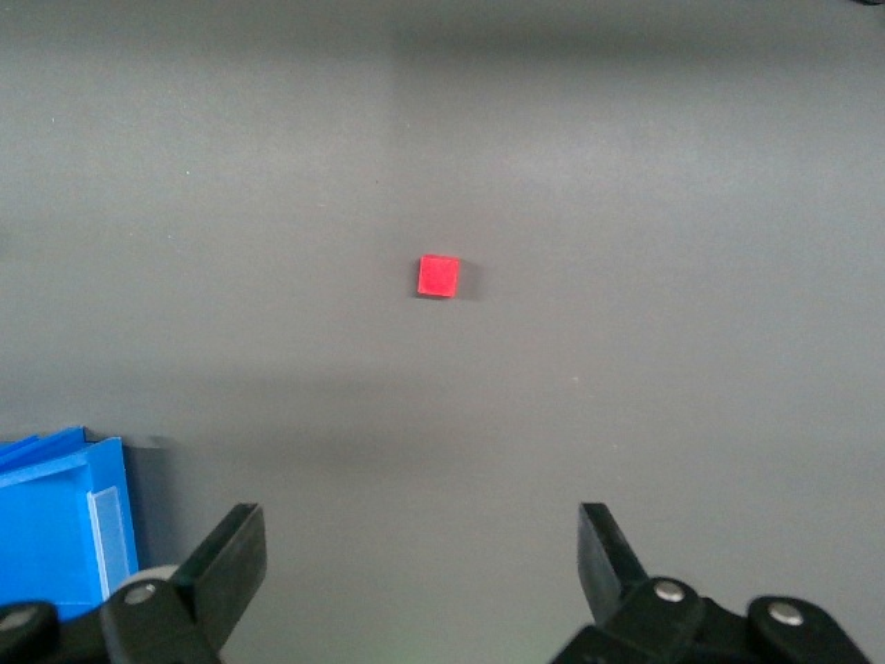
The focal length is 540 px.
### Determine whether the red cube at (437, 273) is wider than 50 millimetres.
No

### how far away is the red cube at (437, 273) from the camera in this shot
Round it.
About 53 centimetres

